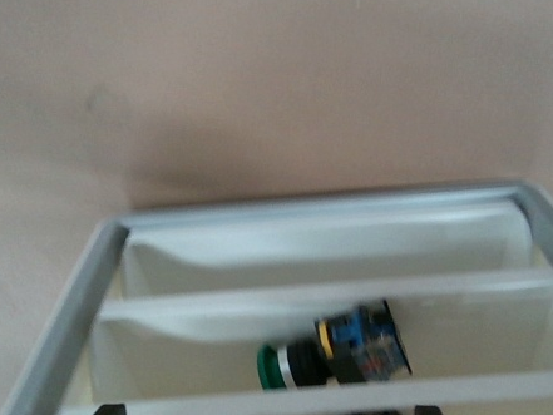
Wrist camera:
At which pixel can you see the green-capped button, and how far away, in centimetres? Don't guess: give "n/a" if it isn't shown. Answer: (334, 352), 24.4 centimeters
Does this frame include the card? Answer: No.
